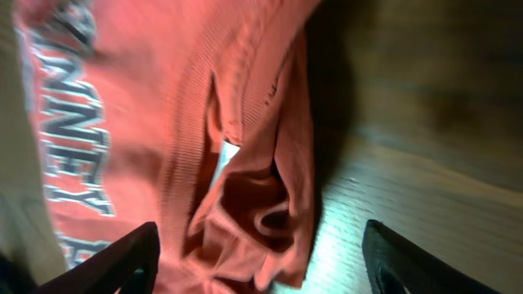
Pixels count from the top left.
[request] Would the tool's pointing direction hit within 20 mm of the ribbed coral cloth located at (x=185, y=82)? True or false?
[reply] false
[request] How far is the ribbed coral cloth from where the picture was taken, in mm? Digits only.
[reply] 128
